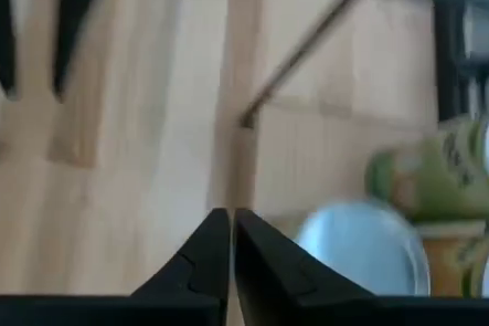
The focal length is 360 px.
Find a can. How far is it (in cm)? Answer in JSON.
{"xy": [454, 177], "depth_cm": 19.8}
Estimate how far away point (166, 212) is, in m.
0.284
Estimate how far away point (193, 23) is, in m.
0.323
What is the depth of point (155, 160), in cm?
29.1
